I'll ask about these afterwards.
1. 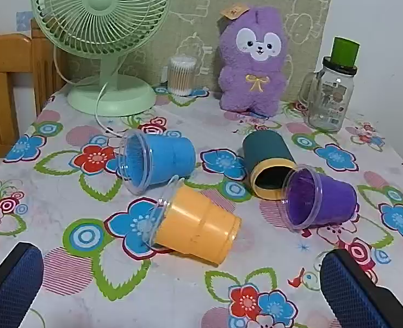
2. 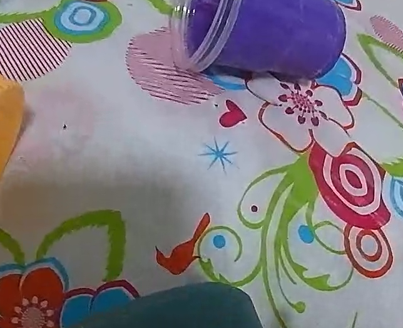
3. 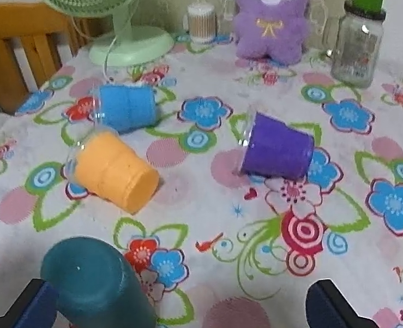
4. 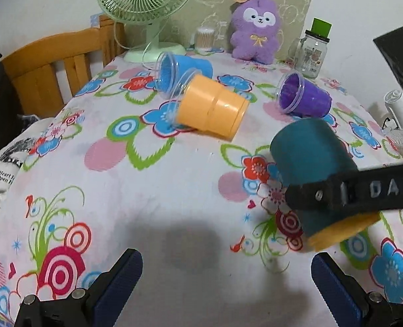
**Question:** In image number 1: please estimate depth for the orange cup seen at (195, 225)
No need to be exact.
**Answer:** About 31 centimeters

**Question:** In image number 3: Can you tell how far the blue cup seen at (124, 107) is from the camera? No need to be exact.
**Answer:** About 41 centimeters

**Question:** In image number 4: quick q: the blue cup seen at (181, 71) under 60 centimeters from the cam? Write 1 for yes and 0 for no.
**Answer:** 1

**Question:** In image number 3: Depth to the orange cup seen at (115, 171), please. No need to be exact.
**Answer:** About 32 centimeters

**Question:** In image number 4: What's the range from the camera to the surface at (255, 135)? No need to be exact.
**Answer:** About 26 centimeters

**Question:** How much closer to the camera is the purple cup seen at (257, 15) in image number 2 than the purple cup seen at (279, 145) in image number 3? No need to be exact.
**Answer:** 18 centimeters

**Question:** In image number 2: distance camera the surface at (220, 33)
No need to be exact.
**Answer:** About 17 centimeters

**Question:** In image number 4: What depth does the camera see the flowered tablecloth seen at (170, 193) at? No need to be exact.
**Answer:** About 19 centimeters

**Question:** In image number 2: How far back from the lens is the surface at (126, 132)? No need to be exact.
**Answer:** About 18 centimeters

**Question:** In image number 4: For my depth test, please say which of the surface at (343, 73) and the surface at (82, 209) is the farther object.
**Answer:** The surface at (343, 73)

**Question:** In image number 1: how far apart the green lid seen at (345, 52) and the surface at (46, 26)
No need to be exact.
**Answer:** About 53 centimeters

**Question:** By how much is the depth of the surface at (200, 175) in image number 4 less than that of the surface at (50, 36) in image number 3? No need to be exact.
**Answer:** 55 centimeters

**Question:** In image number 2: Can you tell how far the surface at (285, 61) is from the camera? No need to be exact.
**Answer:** About 19 centimeters

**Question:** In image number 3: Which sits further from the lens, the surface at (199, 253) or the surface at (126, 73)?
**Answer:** The surface at (126, 73)

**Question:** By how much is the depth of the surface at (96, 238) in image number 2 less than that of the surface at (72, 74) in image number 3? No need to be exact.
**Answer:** 45 centimeters

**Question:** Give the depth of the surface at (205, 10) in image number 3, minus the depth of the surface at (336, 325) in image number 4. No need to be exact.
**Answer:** 52 centimeters

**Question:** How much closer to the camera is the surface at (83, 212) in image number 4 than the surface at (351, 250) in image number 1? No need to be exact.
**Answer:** 21 centimeters

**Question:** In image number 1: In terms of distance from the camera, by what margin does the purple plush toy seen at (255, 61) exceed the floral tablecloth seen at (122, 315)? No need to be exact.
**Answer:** About 34 centimeters

